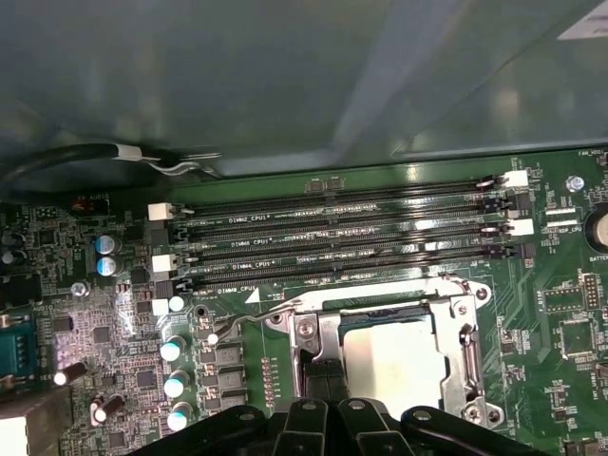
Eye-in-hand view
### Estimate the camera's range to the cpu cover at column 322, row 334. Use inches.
6.3 in

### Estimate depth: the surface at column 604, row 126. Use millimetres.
149 mm

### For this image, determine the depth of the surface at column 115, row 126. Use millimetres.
103 mm

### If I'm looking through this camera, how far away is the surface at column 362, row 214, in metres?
0.168 m

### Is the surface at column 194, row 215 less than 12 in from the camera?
yes

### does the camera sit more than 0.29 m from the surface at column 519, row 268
no

